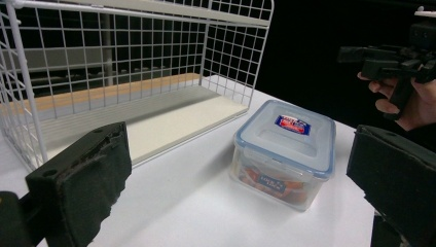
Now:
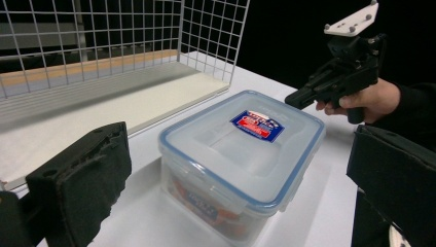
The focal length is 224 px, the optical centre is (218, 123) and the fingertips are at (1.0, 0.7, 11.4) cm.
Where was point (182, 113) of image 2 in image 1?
[205, 134]
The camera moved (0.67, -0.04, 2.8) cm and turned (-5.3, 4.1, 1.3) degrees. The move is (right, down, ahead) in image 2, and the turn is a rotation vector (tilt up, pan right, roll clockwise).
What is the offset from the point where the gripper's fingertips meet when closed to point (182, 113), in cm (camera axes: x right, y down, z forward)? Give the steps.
Same point in image 1: (205, 134)
Lens distortion: small
Corrected for the turn = (205, 134) rotated by (5.3, -4.1, -1.3) degrees = (189, 114)
Disparity in x = 189 - 182 = 7 px, too small to triangulate
Estimated depth: about 37.3 cm
Right of the camera = (x - centre x) * depth / focal length = (182 - 218) * 37.3 / 224 = -6.0 cm
Down from the camera = (y - centre y) * depth / focal length = (113 - 123) * 37.3 / 224 = -1.7 cm
From the fingertips = (right, down, depth) - fingertips = (-6.0, -1.7, 37.3) - (1.0, 0.7, 11.4) = (-7.0, -2.4, 25.9) cm
Would closing now pinch that exact spot? no
